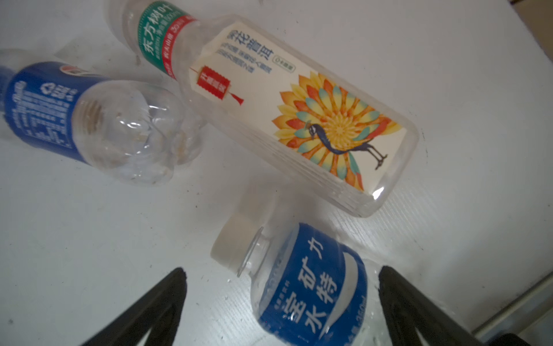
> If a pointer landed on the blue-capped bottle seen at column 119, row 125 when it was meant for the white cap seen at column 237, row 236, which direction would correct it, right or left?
right
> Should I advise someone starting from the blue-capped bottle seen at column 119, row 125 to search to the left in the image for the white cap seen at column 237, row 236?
no
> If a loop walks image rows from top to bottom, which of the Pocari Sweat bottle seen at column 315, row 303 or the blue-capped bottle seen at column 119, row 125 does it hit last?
the Pocari Sweat bottle
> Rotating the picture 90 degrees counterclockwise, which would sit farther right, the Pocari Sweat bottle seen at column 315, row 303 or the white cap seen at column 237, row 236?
the Pocari Sweat bottle
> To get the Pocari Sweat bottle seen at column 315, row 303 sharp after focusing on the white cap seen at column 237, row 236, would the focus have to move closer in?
yes
